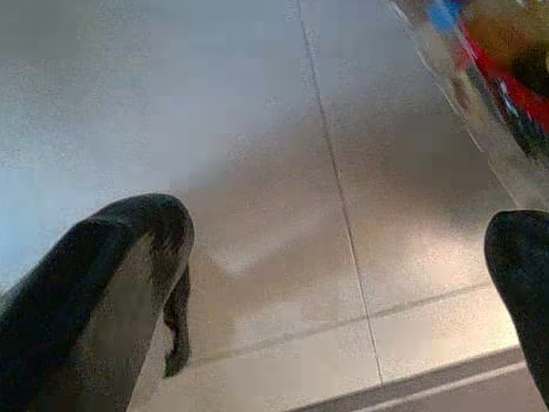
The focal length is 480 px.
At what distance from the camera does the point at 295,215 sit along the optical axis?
68.3 centimetres

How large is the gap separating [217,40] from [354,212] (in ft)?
1.01

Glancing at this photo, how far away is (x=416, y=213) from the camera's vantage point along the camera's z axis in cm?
68.9

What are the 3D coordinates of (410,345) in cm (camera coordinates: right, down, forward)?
(20.8, 21.3, 72.4)

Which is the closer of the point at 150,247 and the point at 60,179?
the point at 150,247

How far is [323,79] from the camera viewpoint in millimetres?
655

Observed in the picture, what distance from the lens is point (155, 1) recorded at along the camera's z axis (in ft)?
2.10

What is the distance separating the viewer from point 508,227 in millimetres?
90

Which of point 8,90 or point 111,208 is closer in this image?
point 111,208

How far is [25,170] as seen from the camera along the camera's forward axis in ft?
2.13

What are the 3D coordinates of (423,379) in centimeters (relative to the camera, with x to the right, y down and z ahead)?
(21.7, 25.3, 69.1)

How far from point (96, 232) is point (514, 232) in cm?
7.3

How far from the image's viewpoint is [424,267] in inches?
27.65

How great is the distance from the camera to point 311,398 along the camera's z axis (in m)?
0.72

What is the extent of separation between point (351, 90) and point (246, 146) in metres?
0.17

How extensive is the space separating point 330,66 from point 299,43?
5.4 cm

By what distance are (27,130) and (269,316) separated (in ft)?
1.37

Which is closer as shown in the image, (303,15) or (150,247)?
(150,247)

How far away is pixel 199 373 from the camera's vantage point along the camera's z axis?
0.70 m

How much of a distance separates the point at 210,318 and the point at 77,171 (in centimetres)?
27.4

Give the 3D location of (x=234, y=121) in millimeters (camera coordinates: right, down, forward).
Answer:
(-55, -118, 658)
